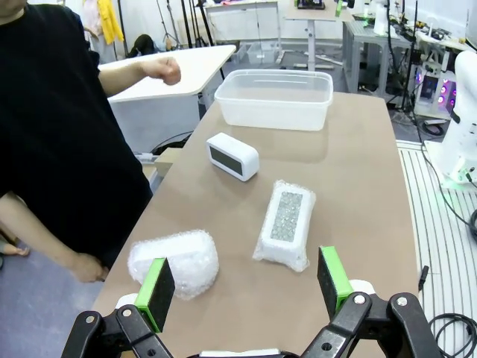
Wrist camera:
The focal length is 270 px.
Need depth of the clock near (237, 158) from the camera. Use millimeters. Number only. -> 592
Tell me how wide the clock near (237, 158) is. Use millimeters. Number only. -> 83
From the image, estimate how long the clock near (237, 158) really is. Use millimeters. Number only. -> 140
